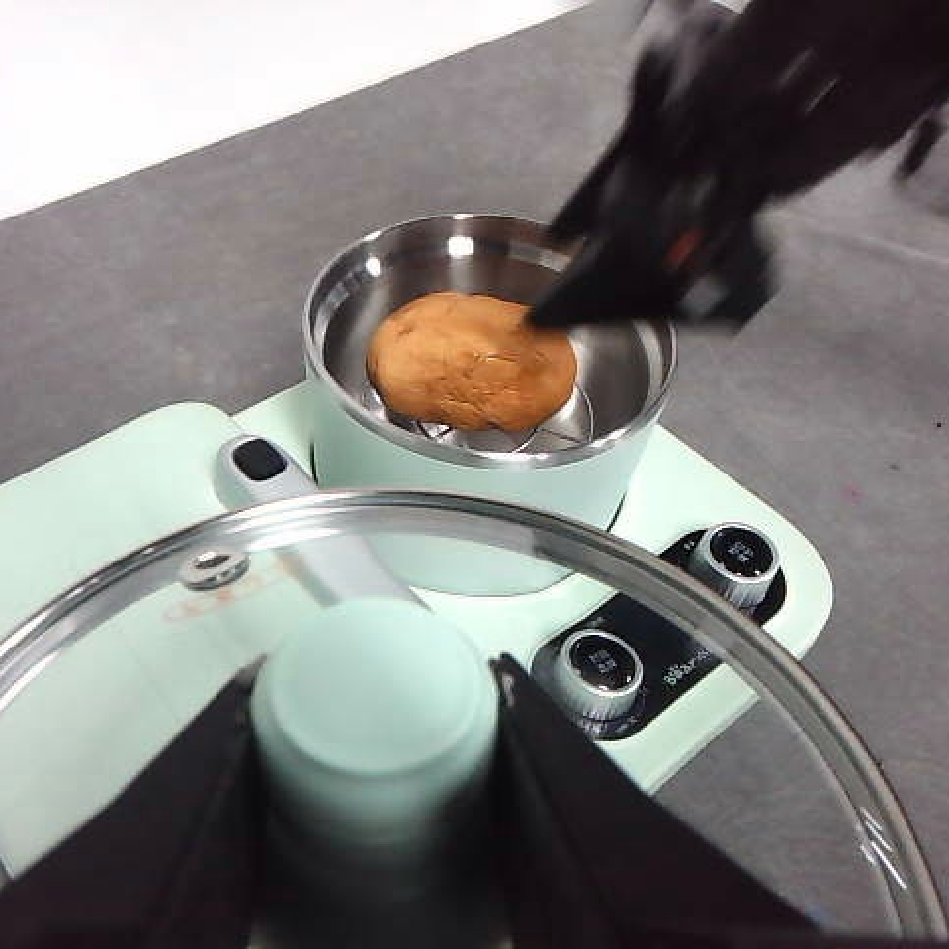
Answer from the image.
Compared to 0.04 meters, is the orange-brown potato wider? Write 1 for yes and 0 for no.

1

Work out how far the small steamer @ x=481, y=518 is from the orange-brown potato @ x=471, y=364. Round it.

Approx. 0.20 meters.

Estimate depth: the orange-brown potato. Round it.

Approx. 0.38 meters.

